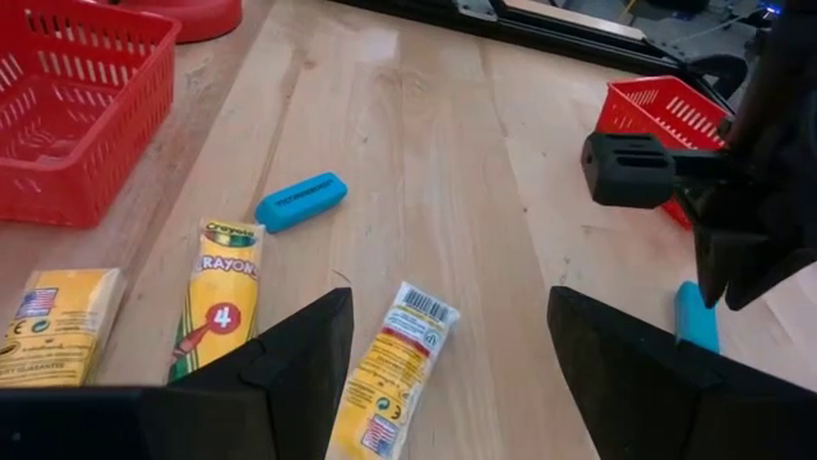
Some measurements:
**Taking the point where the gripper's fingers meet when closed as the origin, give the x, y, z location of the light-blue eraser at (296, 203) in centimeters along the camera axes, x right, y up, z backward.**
(-8.0, 3.7, -14.4)

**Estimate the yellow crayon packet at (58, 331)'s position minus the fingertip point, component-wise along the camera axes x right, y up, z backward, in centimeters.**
(-15.3, -2.1, -5.6)

